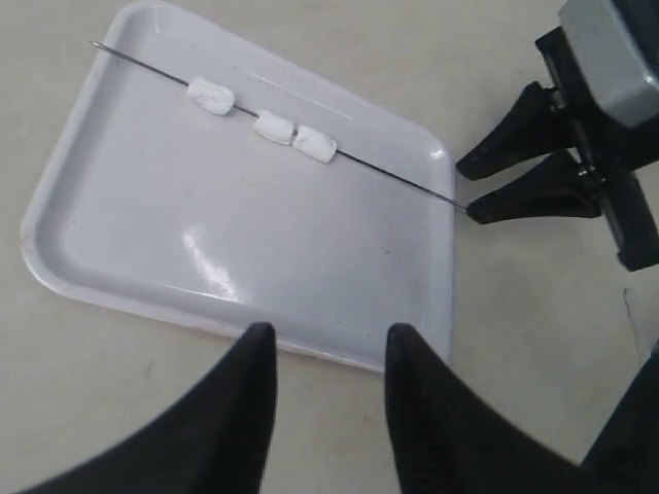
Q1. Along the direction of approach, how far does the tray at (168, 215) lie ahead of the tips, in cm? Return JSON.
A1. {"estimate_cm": 16.5}

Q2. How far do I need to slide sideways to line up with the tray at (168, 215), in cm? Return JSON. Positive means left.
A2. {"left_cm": 9.0}

